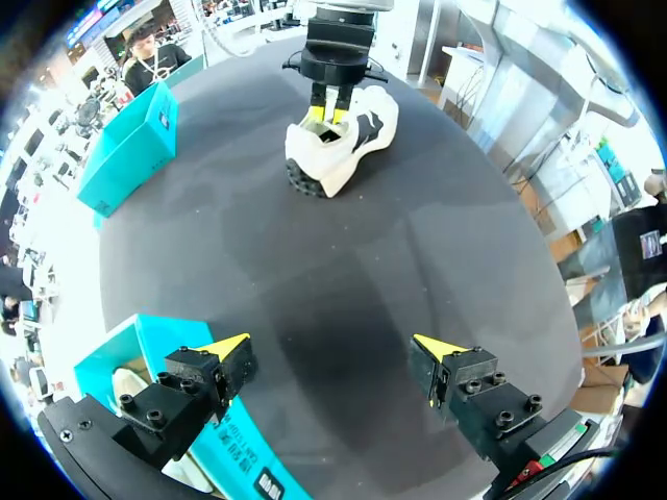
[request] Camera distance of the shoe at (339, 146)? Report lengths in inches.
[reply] 11.1 inches
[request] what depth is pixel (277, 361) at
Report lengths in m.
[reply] 0.272 meters
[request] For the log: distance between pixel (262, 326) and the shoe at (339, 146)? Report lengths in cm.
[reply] 27.4 centimeters
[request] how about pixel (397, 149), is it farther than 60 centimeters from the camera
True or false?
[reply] false
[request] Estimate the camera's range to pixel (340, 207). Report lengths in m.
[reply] 0.337 meters
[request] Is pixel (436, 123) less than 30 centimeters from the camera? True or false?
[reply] false
